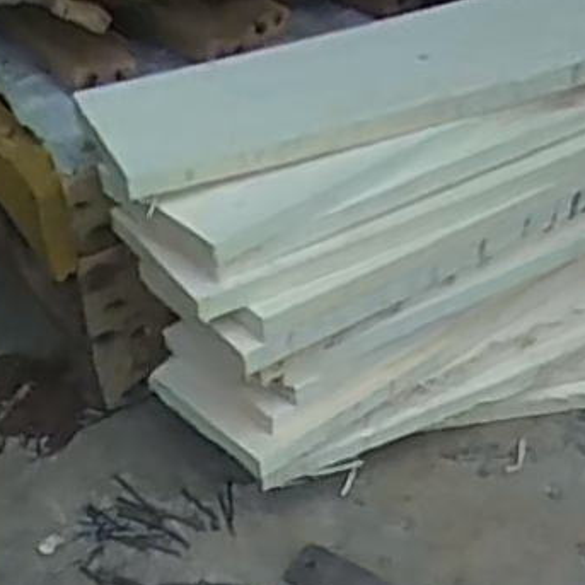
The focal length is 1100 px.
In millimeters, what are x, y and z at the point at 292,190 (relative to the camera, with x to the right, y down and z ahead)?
(-1, -69, 757)

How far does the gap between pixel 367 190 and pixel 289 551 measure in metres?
0.286

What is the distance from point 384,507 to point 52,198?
14.18 inches

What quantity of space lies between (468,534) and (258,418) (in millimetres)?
187

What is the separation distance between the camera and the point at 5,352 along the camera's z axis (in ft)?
3.458

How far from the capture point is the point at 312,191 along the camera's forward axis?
0.758m

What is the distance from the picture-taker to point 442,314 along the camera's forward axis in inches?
33.21

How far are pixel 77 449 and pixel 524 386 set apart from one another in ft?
1.262

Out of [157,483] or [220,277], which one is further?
[157,483]

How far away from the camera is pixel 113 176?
79.1 cm

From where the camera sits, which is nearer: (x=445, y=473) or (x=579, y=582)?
(x=579, y=582)

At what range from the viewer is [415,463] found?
911mm

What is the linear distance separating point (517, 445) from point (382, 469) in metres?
0.114

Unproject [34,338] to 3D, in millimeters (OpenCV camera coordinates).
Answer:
(-251, 45, 1053)

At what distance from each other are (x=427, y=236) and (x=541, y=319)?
16.1 cm

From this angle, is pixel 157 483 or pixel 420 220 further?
pixel 157 483

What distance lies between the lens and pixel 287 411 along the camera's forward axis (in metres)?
0.813

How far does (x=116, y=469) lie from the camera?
3.051 ft

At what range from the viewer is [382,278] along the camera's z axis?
2.602ft

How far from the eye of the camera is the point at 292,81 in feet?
2.647

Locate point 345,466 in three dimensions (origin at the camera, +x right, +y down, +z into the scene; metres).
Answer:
(0.042, 0.139, 0.872)
